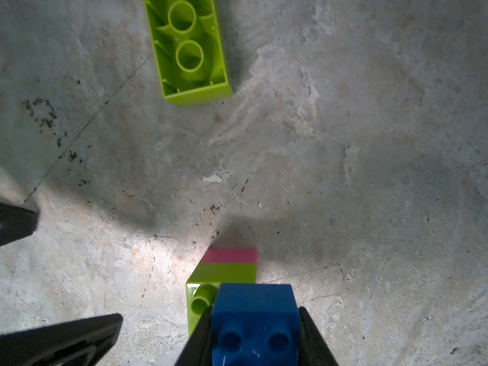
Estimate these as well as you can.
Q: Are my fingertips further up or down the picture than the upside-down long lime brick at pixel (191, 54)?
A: Down.
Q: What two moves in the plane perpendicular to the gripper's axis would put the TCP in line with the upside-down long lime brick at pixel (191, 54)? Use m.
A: Left 0.029 metres, up 0.096 metres.
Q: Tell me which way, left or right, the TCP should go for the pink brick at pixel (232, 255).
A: Left.
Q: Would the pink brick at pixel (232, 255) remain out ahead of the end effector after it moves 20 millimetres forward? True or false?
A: True.
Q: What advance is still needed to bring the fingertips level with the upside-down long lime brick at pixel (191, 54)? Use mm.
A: 59 millimetres.
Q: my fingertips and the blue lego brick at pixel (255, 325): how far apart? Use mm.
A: 21 millimetres.
